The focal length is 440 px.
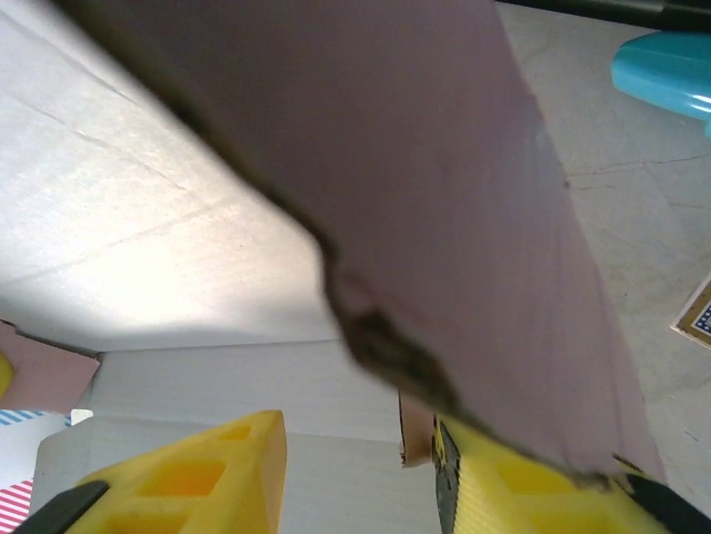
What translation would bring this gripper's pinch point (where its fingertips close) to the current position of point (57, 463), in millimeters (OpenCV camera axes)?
(-144, 59, 117)

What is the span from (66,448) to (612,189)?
0.274 m

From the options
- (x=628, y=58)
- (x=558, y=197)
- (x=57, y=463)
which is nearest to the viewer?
(x=628, y=58)

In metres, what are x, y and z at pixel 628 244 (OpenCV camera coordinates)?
(0.109, -0.010, 0.170)

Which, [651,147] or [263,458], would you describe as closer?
[263,458]

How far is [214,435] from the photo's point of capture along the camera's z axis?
0.259 feet

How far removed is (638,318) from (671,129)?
0.072 m

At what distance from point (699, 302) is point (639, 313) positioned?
0.027 meters

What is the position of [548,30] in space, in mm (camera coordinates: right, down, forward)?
(84, -101, 184)

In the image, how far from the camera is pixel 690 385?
0.527ft

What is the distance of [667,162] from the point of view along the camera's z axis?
16.1 centimetres

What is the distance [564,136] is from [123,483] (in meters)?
0.192

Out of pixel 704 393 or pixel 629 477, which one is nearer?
pixel 629 477

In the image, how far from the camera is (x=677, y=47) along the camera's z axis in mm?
138

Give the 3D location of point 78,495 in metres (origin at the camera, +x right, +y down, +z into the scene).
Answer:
(-0.038, 0.032, 0.061)

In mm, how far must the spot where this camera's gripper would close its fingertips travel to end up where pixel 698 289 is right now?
128

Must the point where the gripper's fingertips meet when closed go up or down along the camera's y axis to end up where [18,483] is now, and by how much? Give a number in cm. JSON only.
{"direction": "down", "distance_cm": 26.1}

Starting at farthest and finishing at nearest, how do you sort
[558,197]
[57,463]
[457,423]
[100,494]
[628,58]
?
[57,463], [558,197], [628,58], [457,423], [100,494]

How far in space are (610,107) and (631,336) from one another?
0.091 meters

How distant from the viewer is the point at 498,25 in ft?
0.633

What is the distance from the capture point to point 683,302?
0.525 ft

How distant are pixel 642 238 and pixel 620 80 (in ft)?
0.194

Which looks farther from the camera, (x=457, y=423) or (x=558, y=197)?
(x=558, y=197)

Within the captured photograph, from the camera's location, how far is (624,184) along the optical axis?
170 mm

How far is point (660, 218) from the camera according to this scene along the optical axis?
0.534 feet

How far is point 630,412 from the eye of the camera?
0.565 feet

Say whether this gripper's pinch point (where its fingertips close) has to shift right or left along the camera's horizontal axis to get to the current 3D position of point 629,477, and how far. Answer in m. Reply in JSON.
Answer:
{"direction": "right", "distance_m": 0.039}
